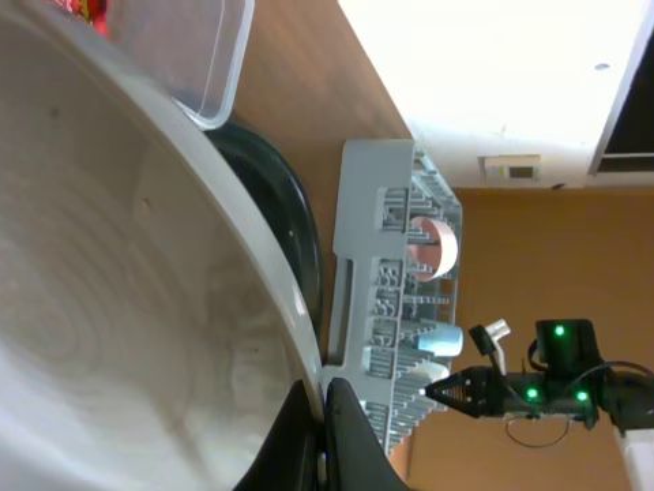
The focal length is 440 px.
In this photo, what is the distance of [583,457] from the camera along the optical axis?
102.4cm

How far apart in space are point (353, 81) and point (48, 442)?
603 millimetres

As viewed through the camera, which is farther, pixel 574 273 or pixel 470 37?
pixel 574 273

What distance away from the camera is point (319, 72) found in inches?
21.68

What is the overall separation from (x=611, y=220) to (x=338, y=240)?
2.715 feet

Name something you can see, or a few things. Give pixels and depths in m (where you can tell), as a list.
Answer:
- pinkish bowl (439, 247): 0.774 m
- plate (51, 273)

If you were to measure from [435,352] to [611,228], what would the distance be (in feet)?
1.884

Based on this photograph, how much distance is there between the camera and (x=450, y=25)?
2.020ft

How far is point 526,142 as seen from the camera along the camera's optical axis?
0.944m

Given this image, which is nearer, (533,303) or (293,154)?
(293,154)

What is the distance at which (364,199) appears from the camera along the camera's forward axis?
0.611m

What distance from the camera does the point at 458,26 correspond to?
61.7 cm

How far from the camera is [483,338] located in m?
0.636

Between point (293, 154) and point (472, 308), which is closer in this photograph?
point (293, 154)

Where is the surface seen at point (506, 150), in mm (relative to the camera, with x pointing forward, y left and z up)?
(992, -403, 213)

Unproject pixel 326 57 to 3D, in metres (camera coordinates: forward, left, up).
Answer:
(0.568, 0.001, 0.241)

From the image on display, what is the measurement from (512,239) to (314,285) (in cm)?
80.2

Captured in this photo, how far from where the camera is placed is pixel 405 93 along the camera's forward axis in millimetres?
813
